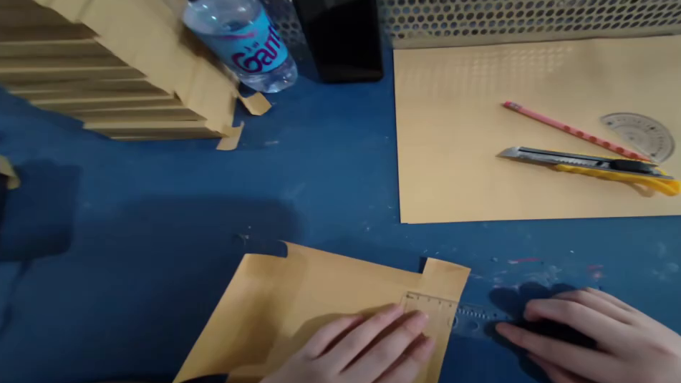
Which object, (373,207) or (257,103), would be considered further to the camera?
(257,103)

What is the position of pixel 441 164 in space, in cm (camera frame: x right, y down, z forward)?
(10.8, -4.0, 23.3)

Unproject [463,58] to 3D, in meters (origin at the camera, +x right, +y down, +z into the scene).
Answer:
(0.157, -0.225, 0.283)

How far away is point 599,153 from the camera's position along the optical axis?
188 mm

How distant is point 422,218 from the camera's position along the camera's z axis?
21.4 cm

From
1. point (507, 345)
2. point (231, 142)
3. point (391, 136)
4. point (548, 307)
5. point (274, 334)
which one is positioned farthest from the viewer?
point (231, 142)

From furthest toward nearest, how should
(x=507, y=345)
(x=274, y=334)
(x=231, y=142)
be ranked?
(x=231, y=142), (x=274, y=334), (x=507, y=345)

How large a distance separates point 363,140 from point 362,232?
13.8cm

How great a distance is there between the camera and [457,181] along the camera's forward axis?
0.722 ft

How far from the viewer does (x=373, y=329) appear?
171 millimetres

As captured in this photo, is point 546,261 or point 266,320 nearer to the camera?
point 546,261

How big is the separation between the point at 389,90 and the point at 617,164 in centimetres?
27.1

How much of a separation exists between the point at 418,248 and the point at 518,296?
10.6 cm

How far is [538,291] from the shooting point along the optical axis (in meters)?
0.16

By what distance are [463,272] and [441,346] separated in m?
0.09

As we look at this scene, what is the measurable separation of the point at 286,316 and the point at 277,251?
80mm

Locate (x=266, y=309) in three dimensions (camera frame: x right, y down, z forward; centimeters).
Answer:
(-6.7, 14.7, 22.5)

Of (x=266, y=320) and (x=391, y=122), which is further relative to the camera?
(x=391, y=122)

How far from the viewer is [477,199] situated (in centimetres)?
20.6

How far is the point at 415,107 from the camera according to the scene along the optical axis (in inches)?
10.65

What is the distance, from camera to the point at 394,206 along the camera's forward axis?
0.756 feet

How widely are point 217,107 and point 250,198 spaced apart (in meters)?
0.14

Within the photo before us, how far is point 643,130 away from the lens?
0.19 metres
